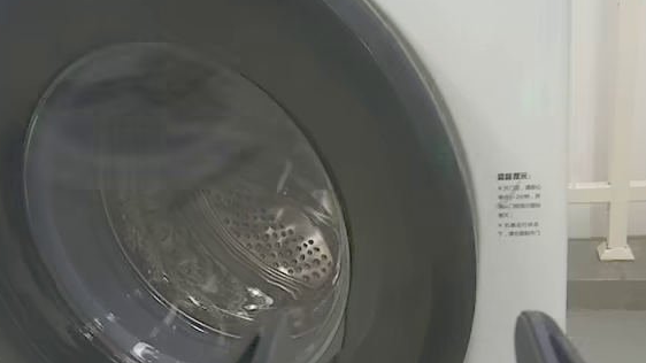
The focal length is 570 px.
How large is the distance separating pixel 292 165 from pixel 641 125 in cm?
95.0

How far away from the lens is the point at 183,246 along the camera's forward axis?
500 millimetres

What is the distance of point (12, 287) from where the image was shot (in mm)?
502

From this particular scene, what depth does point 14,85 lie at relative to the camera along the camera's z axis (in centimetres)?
44.1

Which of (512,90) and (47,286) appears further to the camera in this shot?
(47,286)

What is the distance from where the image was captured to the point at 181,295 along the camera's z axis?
51.6 cm

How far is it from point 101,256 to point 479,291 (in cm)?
32.6

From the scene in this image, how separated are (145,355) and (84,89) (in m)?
0.23

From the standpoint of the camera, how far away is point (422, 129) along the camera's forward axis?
312mm

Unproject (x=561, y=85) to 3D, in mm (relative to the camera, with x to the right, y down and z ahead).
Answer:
(142, -57, 331)

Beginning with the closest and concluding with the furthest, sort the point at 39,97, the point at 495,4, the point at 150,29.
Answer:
the point at 495,4 → the point at 150,29 → the point at 39,97

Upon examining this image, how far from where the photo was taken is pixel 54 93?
44.8 cm

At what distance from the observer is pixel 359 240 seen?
373 millimetres

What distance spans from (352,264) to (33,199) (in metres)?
0.28

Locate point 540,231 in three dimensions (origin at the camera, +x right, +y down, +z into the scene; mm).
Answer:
(143, 33, 357)

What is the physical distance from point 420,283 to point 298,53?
0.16 meters

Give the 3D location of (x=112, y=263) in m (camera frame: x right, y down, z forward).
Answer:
(-0.184, 0.074, 0.511)

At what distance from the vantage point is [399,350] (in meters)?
0.37

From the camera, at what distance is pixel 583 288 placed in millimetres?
1052

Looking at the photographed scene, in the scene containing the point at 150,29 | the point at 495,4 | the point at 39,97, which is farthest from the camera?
the point at 39,97

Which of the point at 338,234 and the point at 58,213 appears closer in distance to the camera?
the point at 338,234

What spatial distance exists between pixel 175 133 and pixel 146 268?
0.14 metres
